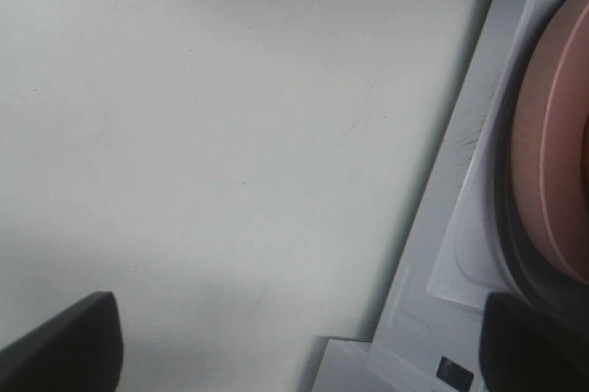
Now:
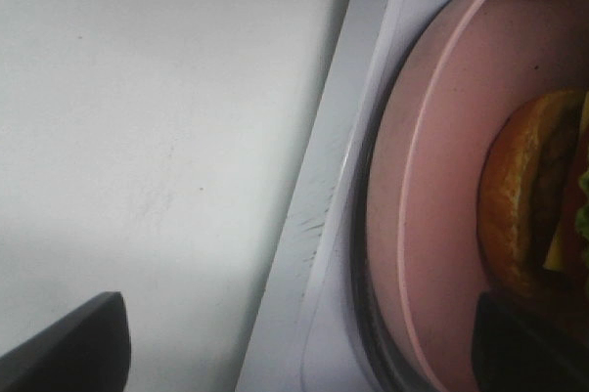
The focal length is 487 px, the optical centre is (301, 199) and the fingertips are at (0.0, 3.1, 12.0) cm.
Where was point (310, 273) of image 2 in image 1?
[467, 171]
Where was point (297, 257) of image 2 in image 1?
[455, 163]
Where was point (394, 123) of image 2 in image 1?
[541, 66]
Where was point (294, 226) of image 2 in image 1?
[451, 144]
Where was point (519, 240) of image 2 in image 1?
out of view
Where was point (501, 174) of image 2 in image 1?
out of view
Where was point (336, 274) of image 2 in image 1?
[481, 179]
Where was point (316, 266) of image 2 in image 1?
[471, 168]
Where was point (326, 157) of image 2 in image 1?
[479, 95]
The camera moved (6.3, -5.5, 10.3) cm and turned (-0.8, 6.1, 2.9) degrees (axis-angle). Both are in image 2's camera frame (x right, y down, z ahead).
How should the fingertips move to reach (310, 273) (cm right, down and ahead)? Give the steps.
Same point in image 1: (467, 171)
Lens distortion: small
Without the rotation = (467, 171) rotated by (0.8, -6.1, -2.9) degrees = (409, 158)
Disparity in y = 158 − 273 = -115 px
Pixels from centre = 158 − 199 = -41 px
Depth = (focal length × move down − pixels from centre × move ahead) ÷ disparity = (487 × (-5.5) − (-41) × 10.3) ÷ (-115) = (-2678.5 − (-422.3)) ÷ (-115) = -2256.2 ÷ (-115) = 19.6 cm
Right of the camera = (x − centre x) × depth ÷ focal length = (310 − 301) × 19.6 ÷ 487 = 0.4 cm
Down from the camera = (y − centre y) × depth ÷ focal length = (273 − 199) × 19.6 ÷ 487 = 3.0 cm
Offset = (right, down, depth) − fingertips = (0.4, 3.0, 19.6) − (0.0, 3.1, 12.0) = (0.4, -0.1, 7.6) cm
If I closed now, would that point be between the fingertips? no
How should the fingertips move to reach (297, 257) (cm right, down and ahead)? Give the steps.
Same point in image 1: (455, 163)
Lens distortion: small
Without the rotation = (455, 163) rotated by (0.8, -6.1, -2.9) degrees = (398, 151)
Disparity in y = 151 − 257 = -106 px
Pixels from centre = 151 − 199 = -48 px
Depth = (focal length × move down − pixels from centre × move ahead) ÷ disparity = (487 × (-5.5) − (-48) × 10.3) ÷ (-106) = (-2678.5 − (-494.4)) ÷ (-106) = -2184.1 ÷ (-106) = 20.6 cm
Right of the camera = (x − centre x) × depth ÷ focal length = (297 − 301) × 20.6 ÷ 487 = -0.2 cm
Down from the camera = (y − centre y) × depth ÷ focal length = (257 − 199) × 20.6 ÷ 487 = 2.5 cm
Offset = (right, down, depth) − fingertips = (-0.2, 2.5, 20.6) − (0.0, 3.1, 12.0) = (-0.2, -0.6, 8.6) cm
If I closed now, would that point be between the fingertips? no
